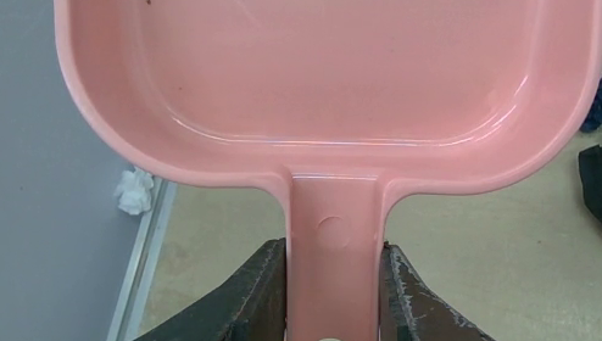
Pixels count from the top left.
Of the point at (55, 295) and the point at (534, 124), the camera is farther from the point at (55, 295).
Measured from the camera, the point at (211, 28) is 16.2 centimetres away.
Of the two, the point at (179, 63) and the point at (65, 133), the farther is the point at (65, 133).
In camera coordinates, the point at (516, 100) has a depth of 15.5 centimetres.
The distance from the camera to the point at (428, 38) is 15.8 centimetres.
